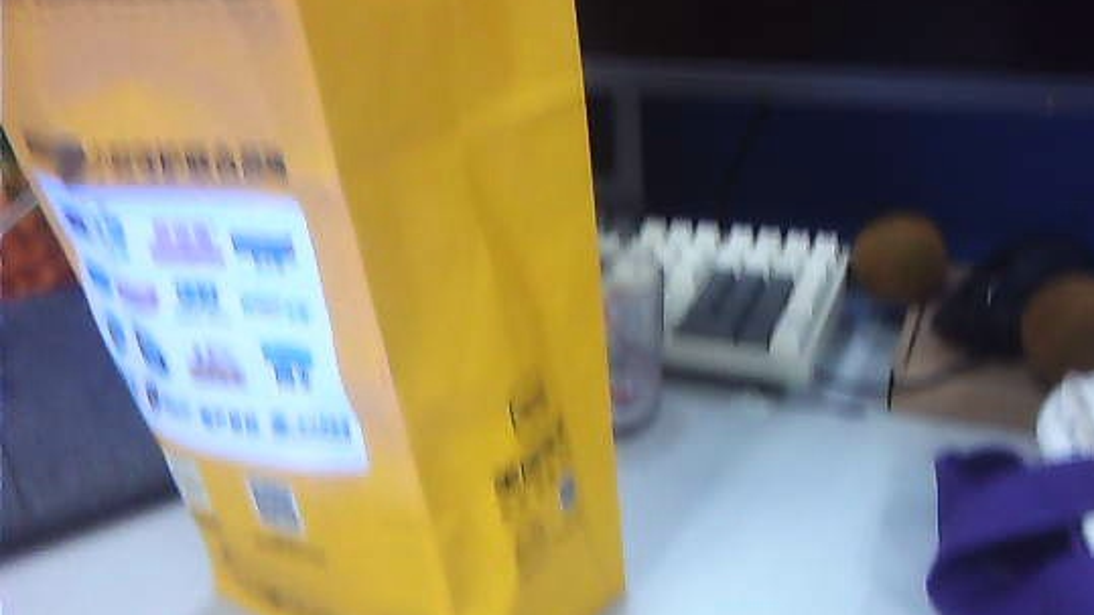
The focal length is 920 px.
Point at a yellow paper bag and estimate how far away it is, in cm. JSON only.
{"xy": [295, 124], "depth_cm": 22.7}
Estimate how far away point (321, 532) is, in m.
0.303
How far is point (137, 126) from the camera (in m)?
0.248
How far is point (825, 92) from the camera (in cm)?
48.7
